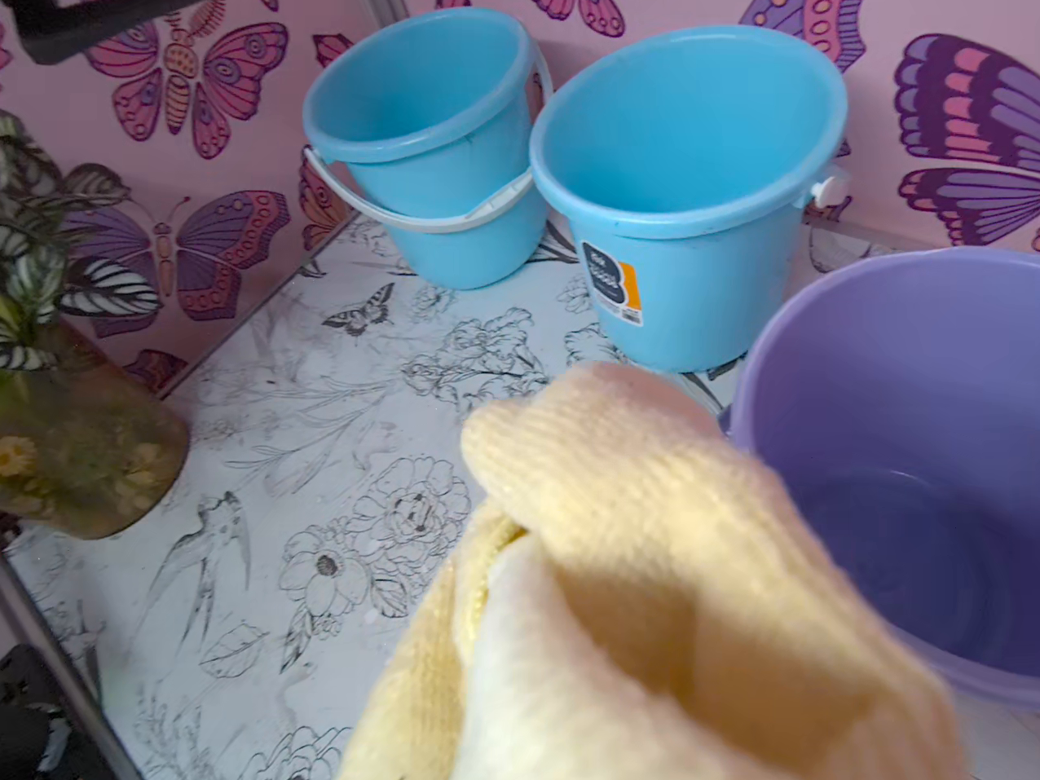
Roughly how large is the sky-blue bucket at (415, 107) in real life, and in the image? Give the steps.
Actual span ≈ 19.6 cm
Opposite edges: (372, 217), (538, 52)
Apparent span = √((538 − 372)² + (217 − 52)²) = 234 px
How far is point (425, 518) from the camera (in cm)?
47.9
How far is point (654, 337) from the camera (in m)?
0.448
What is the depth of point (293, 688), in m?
0.425
